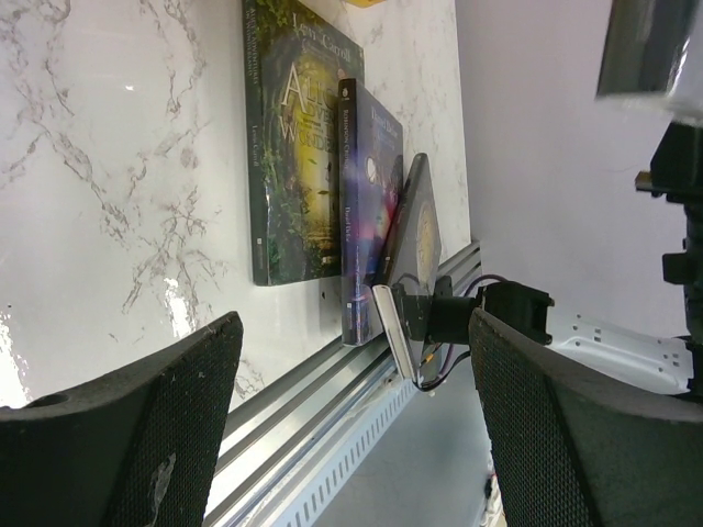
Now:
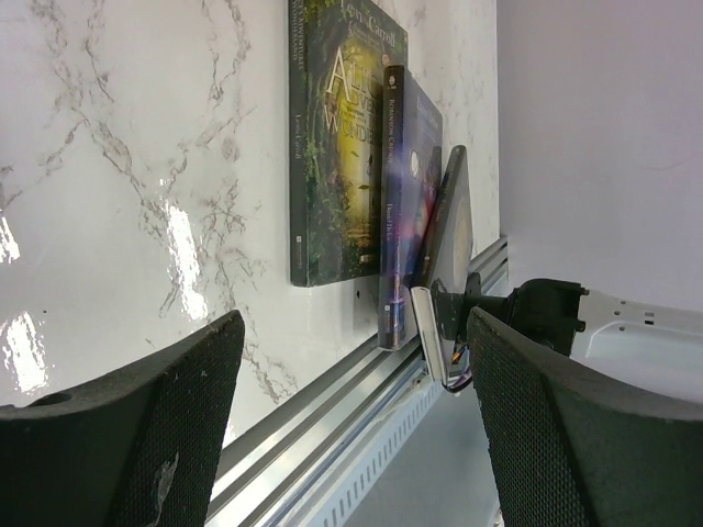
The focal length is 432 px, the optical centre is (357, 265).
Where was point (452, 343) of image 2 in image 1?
[420, 342]
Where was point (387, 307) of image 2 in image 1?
[349, 305]
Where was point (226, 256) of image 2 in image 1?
[188, 257]
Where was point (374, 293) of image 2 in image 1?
[339, 294]
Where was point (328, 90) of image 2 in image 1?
[284, 102]
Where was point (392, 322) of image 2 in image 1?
[355, 319]
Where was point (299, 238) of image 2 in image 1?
[259, 240]
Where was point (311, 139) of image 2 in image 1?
[268, 148]
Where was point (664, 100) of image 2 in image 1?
[615, 106]
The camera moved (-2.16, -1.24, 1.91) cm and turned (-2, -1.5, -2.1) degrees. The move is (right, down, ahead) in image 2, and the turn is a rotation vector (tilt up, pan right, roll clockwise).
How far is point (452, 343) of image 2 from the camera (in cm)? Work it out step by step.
In image 1: (420, 342)
Lens distortion: small
Corrected for the turn = (420, 342) rotated by (2, 1.5, 2.1) degrees = (429, 329)
Disparity in x = 429 - 452 = -23 px
Pixels from centre = 429 - 357 = 72 px
Depth = (focal length · move right - pixels from centre · move ahead) / disparity = (432 · (-2.16) - 72 · 1.91) / (-23) = (-933.12 - 137.52) / (-23) = -1070.64 / (-23) = 46.5 cm
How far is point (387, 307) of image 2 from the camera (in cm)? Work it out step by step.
In image 1: (349, 305)
Lens distortion: small
Corrected for the turn = (349, 305) rotated by (2, 1.5, 2.1) degrees = (359, 290)
Disparity in x = 359 - 387 = -28 px
Pixels from centre = 359 - 357 = 2 px
Depth = (focal length · move right - pixels from centre · move ahead) / disparity = (432 · (-2.16) - 2 · 1.91) / (-28) = (-933.12 - 3.82) / (-28) = -936.94 / (-28) = 33.5 cm
